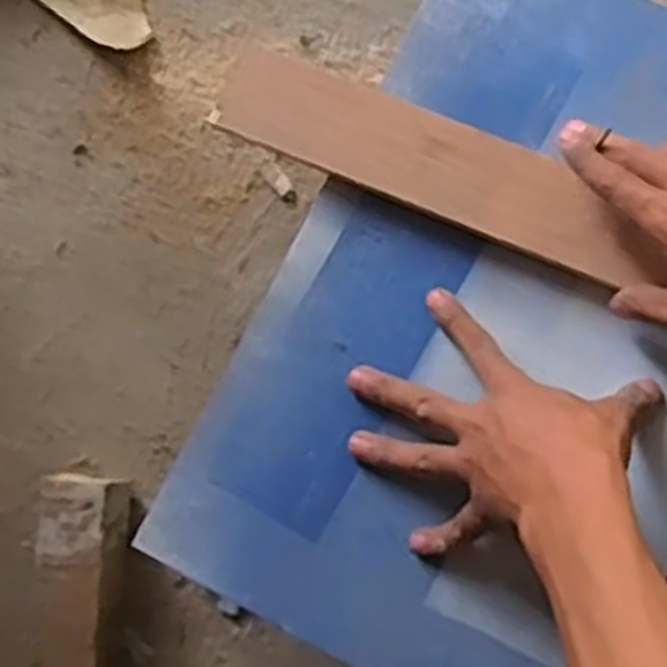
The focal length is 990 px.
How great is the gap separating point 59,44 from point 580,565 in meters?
0.53

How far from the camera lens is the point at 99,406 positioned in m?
0.70

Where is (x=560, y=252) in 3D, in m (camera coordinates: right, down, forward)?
(0.130, -0.046, 0.552)

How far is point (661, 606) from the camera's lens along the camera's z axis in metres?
0.38

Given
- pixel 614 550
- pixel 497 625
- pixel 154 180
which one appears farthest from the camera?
pixel 154 180

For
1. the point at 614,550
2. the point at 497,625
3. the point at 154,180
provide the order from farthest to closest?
the point at 154,180 → the point at 497,625 → the point at 614,550

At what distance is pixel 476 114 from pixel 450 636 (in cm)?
29.8

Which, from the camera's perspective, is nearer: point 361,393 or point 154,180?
point 361,393

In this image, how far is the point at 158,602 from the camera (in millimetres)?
675

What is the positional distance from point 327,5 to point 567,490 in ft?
1.37

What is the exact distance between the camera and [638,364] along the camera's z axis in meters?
0.56

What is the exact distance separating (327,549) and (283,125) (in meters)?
0.24

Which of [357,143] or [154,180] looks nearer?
[357,143]

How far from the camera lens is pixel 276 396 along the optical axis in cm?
58.7

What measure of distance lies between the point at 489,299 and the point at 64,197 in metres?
0.32

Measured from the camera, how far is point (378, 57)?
2.255 feet

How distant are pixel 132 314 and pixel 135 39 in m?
0.19

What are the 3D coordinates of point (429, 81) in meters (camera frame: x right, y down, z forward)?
(0.058, -0.153, 0.585)

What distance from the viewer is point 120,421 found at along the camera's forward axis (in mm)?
695

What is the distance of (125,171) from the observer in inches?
27.84

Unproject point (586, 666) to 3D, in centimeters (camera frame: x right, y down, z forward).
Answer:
(9.5, 12.2, 37.3)

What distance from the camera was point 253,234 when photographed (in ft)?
2.26
